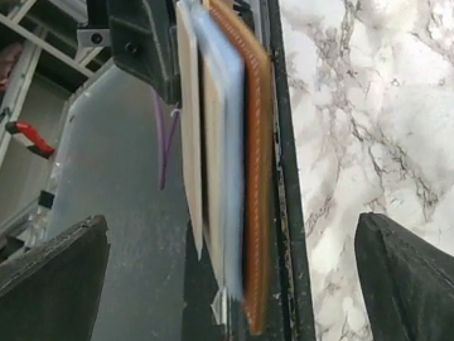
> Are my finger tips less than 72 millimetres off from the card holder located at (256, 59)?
yep
